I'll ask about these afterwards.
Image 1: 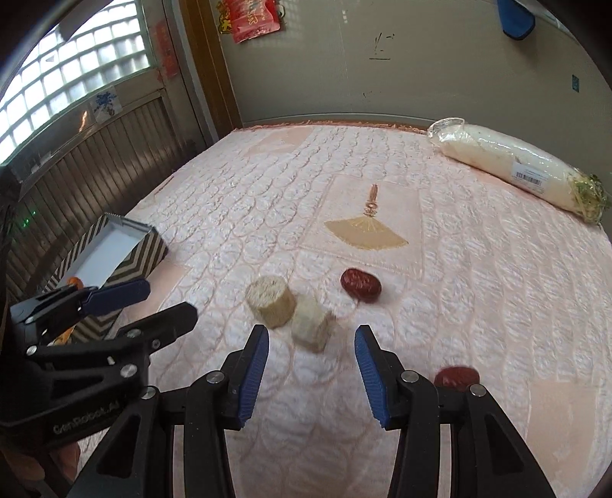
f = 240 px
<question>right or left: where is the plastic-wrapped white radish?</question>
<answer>right</answer>
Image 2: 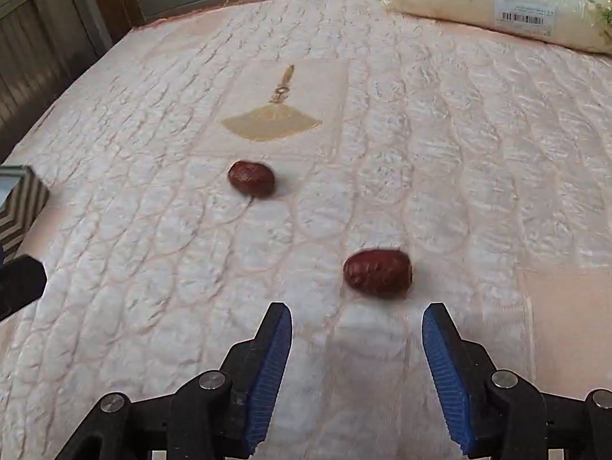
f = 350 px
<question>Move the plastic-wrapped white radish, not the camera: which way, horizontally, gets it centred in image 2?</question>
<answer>left</answer>
